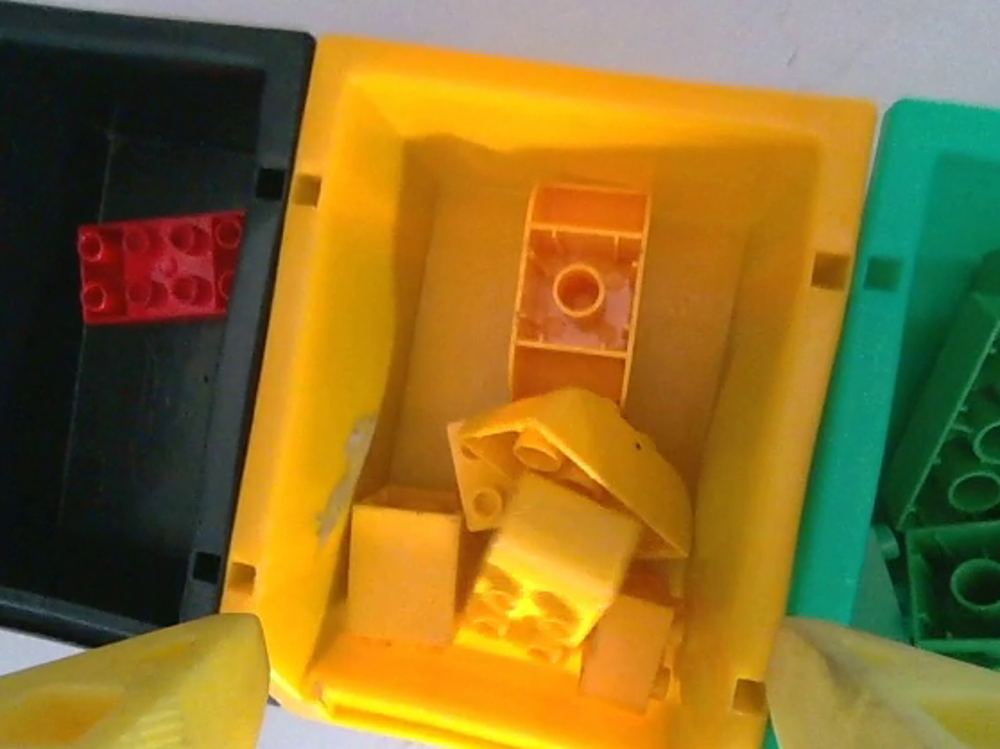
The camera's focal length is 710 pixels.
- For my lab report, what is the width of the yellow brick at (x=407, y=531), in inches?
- 1.2 in
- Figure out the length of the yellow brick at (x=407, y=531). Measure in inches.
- 1.7 in
